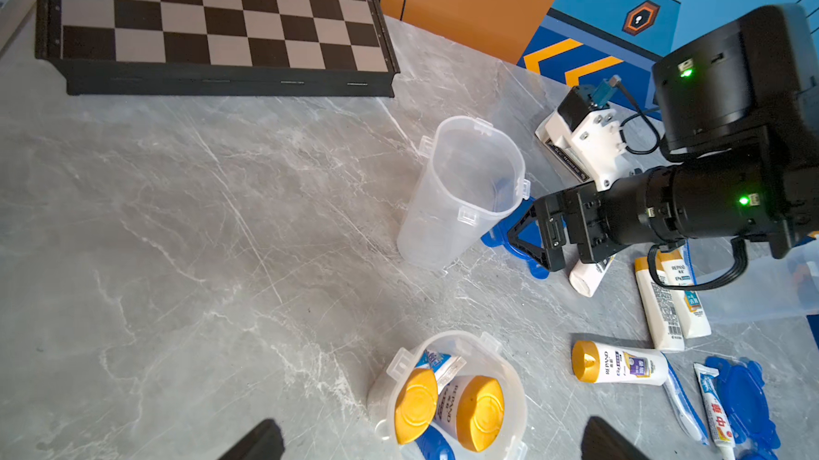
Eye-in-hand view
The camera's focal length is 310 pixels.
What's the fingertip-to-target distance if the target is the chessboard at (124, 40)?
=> 0.410 metres
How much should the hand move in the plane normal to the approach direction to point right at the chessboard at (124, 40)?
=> 0.279 metres left, then 0.128 metres up
